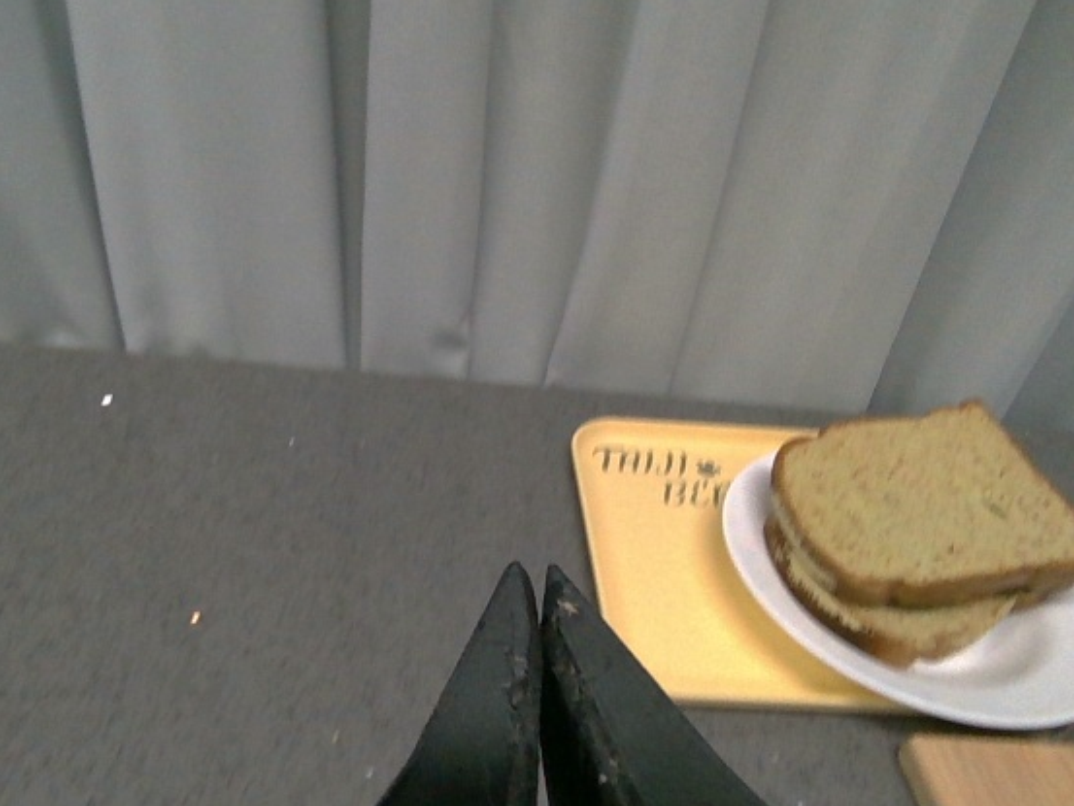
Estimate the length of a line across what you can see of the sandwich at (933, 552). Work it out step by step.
Actual size ≈ 12.9 cm
Endpoints: (855, 420), (982, 634)
Apparent size = √((982 − 855)² + (634 − 420)²) = 249 px
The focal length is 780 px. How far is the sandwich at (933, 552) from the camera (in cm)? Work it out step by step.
Depth = focal length × actual size / apparent size = 780 × 12.9 / 249 = 40.4 cm
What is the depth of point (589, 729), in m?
0.071
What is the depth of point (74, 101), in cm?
50.1
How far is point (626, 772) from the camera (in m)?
0.065
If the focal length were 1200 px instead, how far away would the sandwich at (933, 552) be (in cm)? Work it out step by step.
Depth = focal length × actual size / apparent size = 1200 × 12.9 / 249 = 62.2 cm
